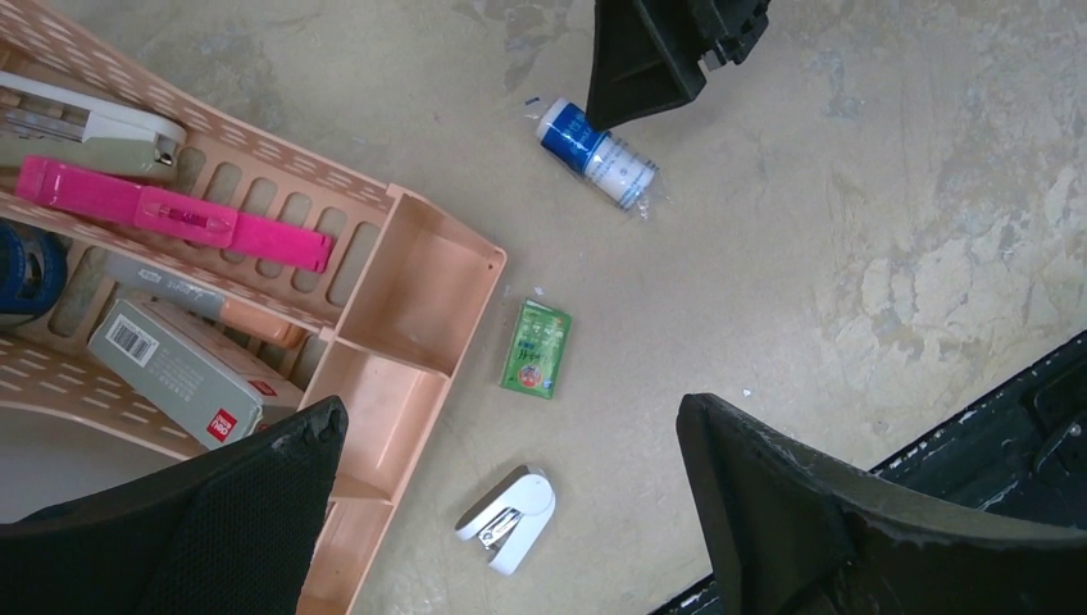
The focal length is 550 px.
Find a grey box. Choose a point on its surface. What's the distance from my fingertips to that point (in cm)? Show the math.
Where the fingertips would meet: pixel (522, 406), depth ≈ 14.8 cm
Grey box: pixel (224, 396), depth ≈ 26.9 cm
Ahead = object depth - fingertip depth = 26.9 - 14.8 = 12.1 cm
Right of the fingertips ≈ -15.3 cm
Down from the fingertips ≈ 1.6 cm
Distance = √(ahead² + right² + down²) = √(12.1² + (-15.3)² + 1.6²) = 19.6 cm
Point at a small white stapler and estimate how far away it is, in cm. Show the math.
Position in the image: (508, 518)
Edges: (484, 547), (548, 480)
Span in the image = √((548 - 484)² + (547 - 480)²) = 93 px
True span ≈ 5.8 cm
Distance = focal length · true span / span in the image = 550 · 5.8 / 93 = 34.3 cm
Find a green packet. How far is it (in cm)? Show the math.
Position in the image: (530, 374)
Edges: (526, 392), (547, 306)
Span in the image = √((547 - 526)² + (392 - 306)²) = 89 px
True span ≈ 5.7 cm
Distance = focal length · true span / span in the image = 550 · 5.7 / 89 = 35.2 cm
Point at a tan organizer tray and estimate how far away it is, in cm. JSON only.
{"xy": [424, 310], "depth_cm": 36.2}
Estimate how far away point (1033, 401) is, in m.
0.41
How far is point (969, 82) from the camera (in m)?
0.43
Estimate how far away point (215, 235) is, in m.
0.32
